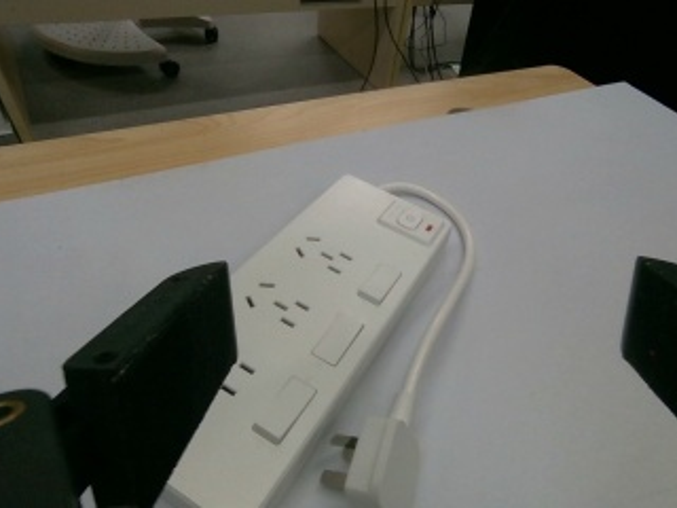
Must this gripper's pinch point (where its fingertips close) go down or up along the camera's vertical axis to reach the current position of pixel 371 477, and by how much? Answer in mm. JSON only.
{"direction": "down", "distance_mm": 79}

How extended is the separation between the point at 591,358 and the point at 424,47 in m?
1.831

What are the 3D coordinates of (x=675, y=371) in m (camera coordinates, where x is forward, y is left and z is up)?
(0.077, -0.061, -0.021)

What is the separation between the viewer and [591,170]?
0.409 metres

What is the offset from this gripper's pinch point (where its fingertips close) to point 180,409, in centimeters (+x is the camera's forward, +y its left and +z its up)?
(-3.3, 4.7, -1.9)

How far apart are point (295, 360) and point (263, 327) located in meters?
0.025

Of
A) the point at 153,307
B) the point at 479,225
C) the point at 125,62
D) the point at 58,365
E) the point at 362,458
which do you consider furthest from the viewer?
the point at 125,62

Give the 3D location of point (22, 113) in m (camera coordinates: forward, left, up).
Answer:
(1.307, 0.843, 0.377)

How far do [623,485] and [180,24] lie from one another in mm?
2139

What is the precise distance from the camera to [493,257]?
1.043ft

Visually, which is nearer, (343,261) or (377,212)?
(343,261)

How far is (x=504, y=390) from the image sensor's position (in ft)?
0.807

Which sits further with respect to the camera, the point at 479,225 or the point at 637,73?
the point at 637,73

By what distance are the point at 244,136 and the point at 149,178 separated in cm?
11.2

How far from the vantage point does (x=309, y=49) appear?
6.422 ft

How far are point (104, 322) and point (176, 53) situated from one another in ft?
5.950

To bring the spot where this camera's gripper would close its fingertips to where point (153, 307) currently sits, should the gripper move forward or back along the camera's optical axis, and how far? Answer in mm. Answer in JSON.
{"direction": "back", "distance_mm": 32}

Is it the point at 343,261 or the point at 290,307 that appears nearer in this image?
the point at 290,307

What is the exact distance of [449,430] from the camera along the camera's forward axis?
22.8 centimetres

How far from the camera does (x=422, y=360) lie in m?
0.226

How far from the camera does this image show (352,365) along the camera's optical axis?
0.223 metres

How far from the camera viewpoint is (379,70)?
1.672 meters

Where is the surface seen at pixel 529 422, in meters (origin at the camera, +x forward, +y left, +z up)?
(0.234, -0.102, -0.089)

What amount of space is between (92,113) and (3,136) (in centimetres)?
24.9

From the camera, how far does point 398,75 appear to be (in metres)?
1.673

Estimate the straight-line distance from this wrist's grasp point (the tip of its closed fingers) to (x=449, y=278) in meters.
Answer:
0.196

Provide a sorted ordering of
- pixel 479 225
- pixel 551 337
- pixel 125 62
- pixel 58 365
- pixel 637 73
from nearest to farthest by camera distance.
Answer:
1. pixel 58 365
2. pixel 551 337
3. pixel 479 225
4. pixel 637 73
5. pixel 125 62
